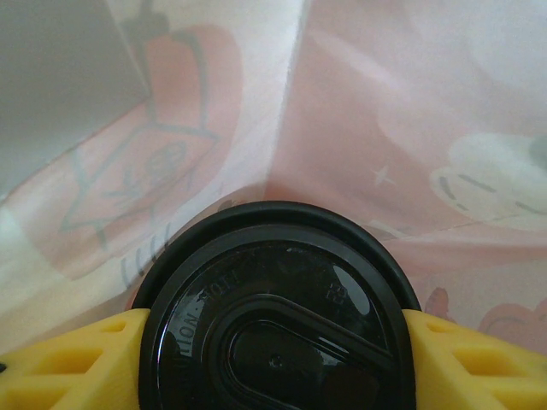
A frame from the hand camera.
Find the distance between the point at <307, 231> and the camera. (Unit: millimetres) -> Somewhere near 89 mm.
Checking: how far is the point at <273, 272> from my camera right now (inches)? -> Roughly 3.5 in.
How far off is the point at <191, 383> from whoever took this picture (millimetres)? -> Roughly 82 mm from the viewpoint.
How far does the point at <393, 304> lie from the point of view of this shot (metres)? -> The point at <393, 304> sits about 0.085 m away.
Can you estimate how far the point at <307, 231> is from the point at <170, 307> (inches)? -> The distance is about 1.6 in.
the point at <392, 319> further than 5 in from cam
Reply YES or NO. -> NO
